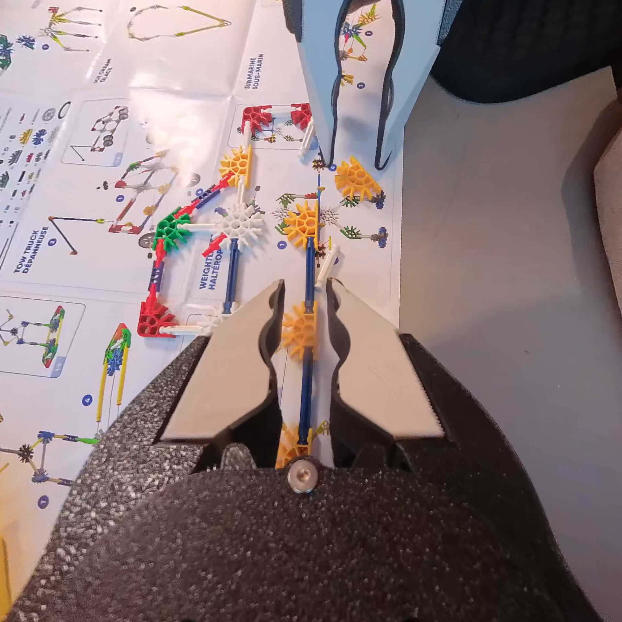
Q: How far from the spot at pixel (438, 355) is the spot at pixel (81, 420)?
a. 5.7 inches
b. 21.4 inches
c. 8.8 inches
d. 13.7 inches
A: c.
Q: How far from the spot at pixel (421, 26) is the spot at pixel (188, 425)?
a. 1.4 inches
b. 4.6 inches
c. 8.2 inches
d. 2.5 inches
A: c.
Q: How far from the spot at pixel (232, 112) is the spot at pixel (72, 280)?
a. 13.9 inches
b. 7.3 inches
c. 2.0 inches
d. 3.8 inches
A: b.
